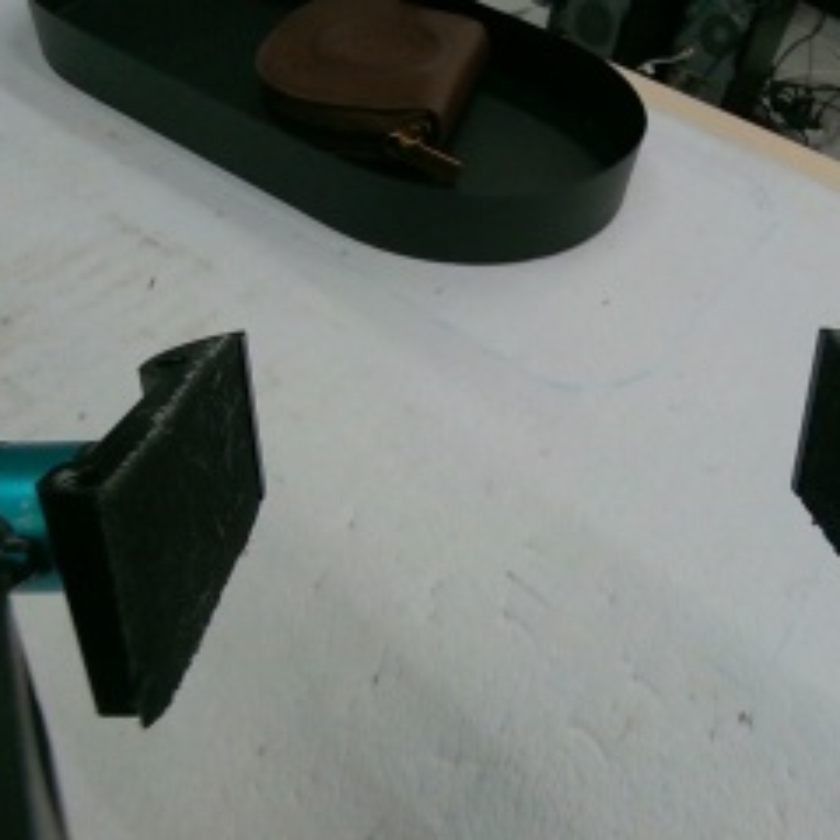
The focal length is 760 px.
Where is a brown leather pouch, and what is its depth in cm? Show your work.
Position in the image: (369, 61)
Endpoints: (256, 55), (465, 101)
Span in the image = sqrt((465 - 256)**2 + (101 - 55)**2) = 214 px
Actual span ~ 8.6 cm
Distance = focal length * actual span / span in the image = 760 * 8.6 / 214 = 30.5 cm
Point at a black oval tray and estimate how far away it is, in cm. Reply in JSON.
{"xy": [544, 208], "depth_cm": 26.4}
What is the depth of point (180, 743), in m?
0.15
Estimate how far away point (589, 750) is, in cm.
16.5
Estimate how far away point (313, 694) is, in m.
0.17
